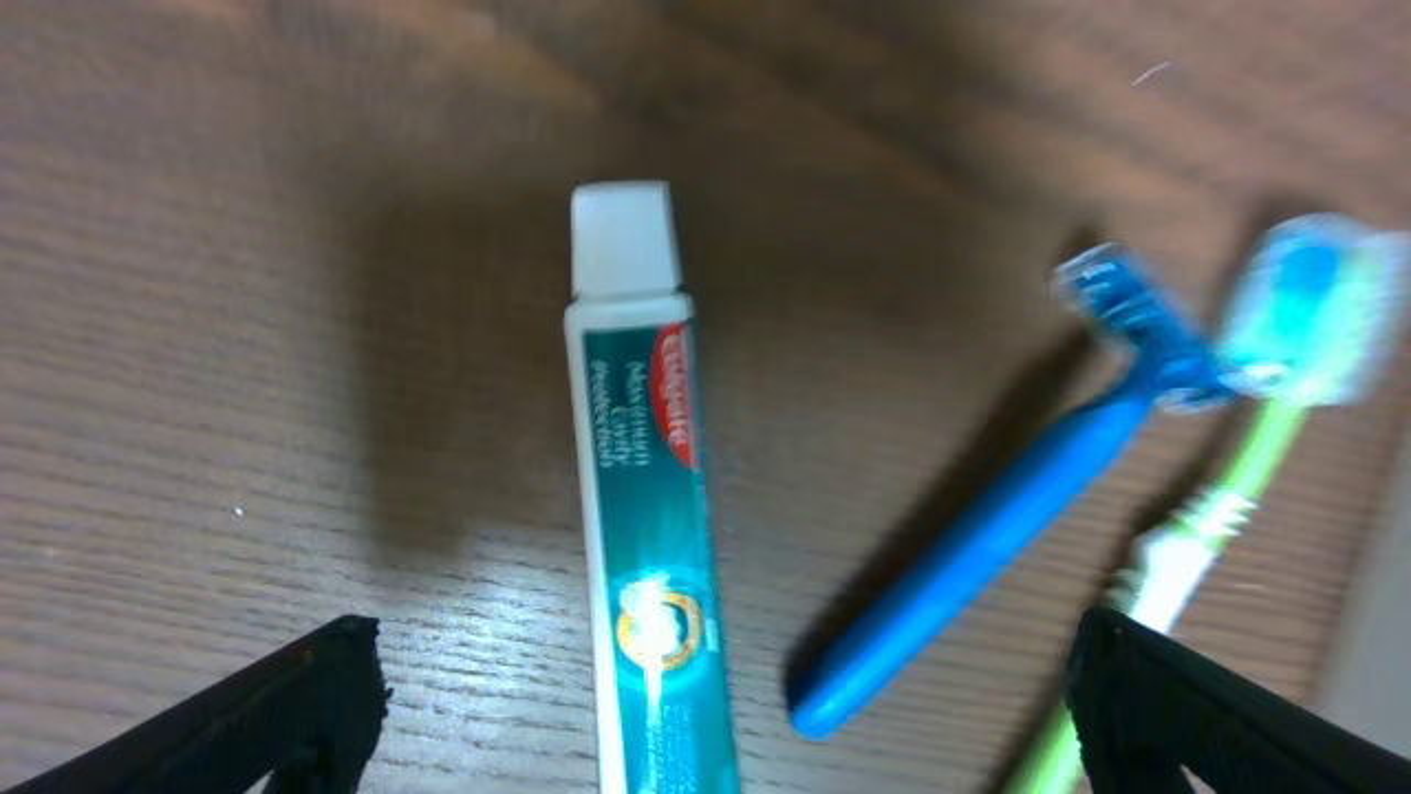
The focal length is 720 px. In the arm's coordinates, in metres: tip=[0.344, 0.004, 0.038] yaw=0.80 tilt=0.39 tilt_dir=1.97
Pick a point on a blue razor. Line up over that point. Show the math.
Blue razor: pixel (1173, 376)
Where the gripper would land: (677, 574)
Offset right in the image ≈ 0.104 m
Offset up in the image ≈ 0.033 m
Image right, in the arm's axes = (cos(yaw), sin(yaw)) = (cos(0.80), sin(0.80)) = (0.697, 0.717)
Image up, in the arm's axes = (-sin(yaw), cos(yaw)) = (-0.717, 0.697)
Move = offset right * image right + offset up * image up = 0.104 * (0.697, 0.717) + 0.033 * (-0.717, 0.697) = (0.049, 0.098) m
New position = tip + move = (0.344, 0.004) + (0.049, 0.098) = (0.393, 0.102) m
Length of the move = sqrt(0.049^2 + 0.098^2) = 0.110 m
Lined up before the move (within 0.02 m)? 0.110 >= 0.02, so no
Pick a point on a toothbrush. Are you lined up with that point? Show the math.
Toothbrush: pixel (1310, 334)
Where the gripper would land: (677, 574)
Offset right in the image ≈ 0.129 m
Offset up in the image ≈ 0.042 m
Image right, in the arm's axes = (cos(yaw), sin(yaw)) = (cos(0.80), sin(0.80)) = (0.697, 0.717)
Image up, in the arm's axes = (-sin(yaw), cos(yaw)) = (-0.717, 0.697)
Move = offset right * image right + offset up * image up = 0.129 * (0.697, 0.717) + 0.042 * (-0.717, 0.697) = (0.060, 0.122) m
New position = tip + move = (0.344, 0.004) + (0.060, 0.122) = (0.404, 0.126) m
Length of the move = sqrt(0.060^2 + 0.122^2) = 0.136 m
Lined up (within 0.02 m)? 0.136 >= 0.02, so no
